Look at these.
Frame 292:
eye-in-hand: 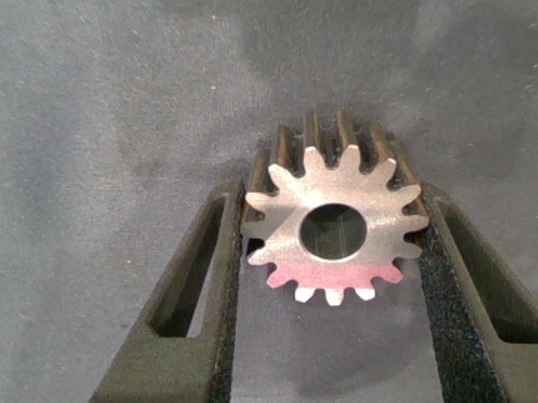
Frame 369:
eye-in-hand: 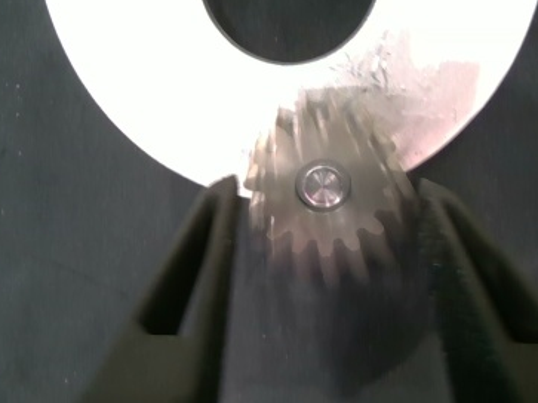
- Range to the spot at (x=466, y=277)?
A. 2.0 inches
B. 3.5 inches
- B.
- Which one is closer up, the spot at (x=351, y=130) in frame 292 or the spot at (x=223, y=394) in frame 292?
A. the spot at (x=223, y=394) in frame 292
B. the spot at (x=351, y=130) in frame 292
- A.
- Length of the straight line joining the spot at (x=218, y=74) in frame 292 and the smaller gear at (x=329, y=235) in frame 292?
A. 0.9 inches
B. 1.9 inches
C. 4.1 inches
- B.
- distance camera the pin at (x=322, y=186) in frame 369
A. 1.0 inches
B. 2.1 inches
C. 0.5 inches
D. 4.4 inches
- D.
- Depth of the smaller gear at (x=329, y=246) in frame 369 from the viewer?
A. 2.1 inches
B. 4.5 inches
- B.
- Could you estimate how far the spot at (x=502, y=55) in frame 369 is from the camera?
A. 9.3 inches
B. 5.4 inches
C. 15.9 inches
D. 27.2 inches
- B.
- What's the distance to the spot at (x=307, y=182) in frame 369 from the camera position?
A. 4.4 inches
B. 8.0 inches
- A.
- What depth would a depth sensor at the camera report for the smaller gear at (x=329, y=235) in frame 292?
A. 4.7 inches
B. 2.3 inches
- A.
